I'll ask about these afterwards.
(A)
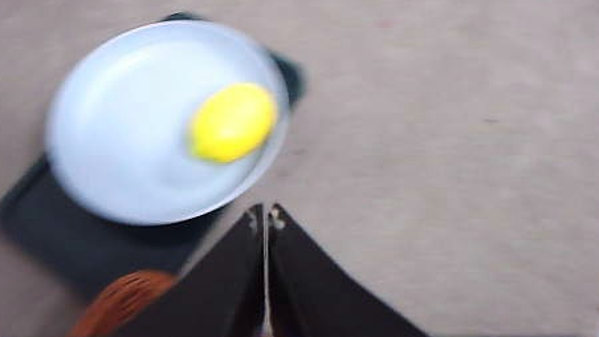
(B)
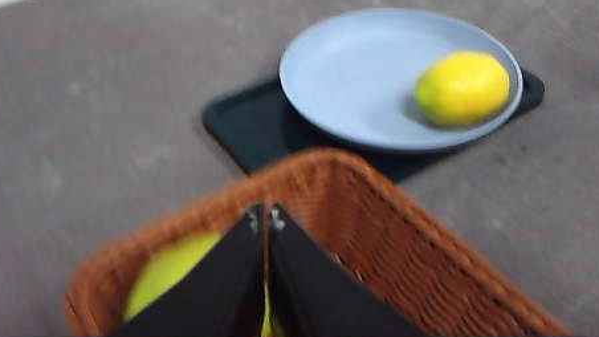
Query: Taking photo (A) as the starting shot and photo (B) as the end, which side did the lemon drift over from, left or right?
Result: Left.
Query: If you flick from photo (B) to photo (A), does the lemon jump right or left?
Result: Left.
